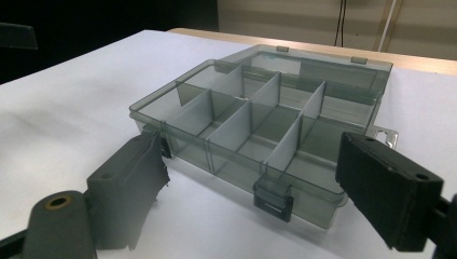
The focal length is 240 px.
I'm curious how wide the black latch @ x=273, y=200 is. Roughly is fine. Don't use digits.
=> three centimetres
